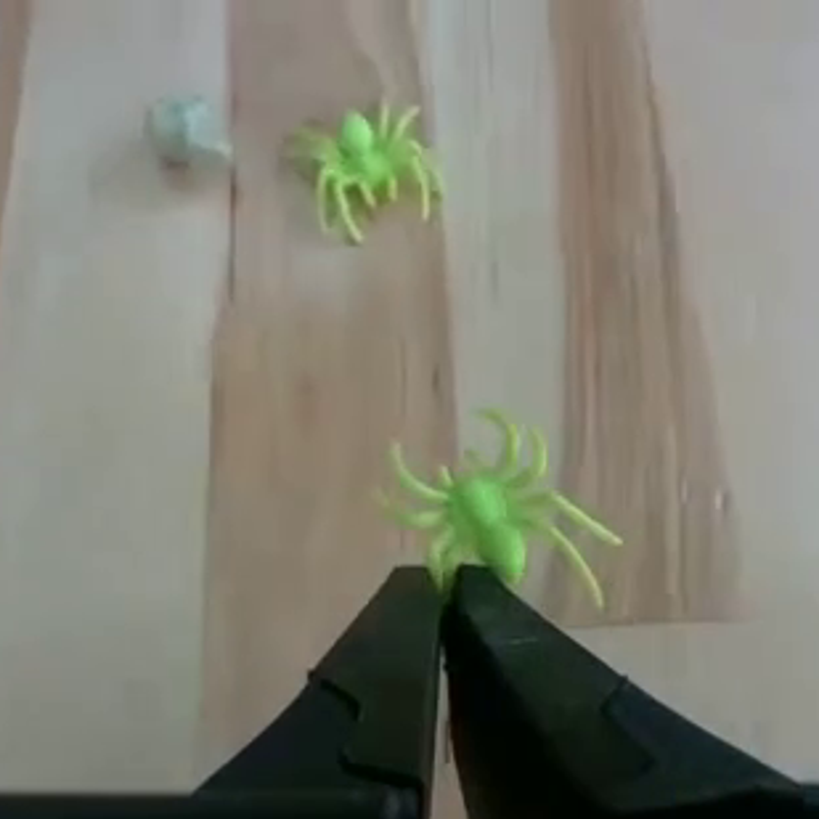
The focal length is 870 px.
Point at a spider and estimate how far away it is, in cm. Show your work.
Location: (364, 160)
Endpoints: (315, 190), (428, 152)
Apparent span = sqrt((428 - 315)^2 + (190 - 152)^2) = 119 px
Real span: about 2.4 cm
Depth = focal length * real span / apparent span = 870 * 2.4 / 119 = 17.5 cm
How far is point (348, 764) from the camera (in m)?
0.062
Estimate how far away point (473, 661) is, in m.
0.089
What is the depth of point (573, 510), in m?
0.146
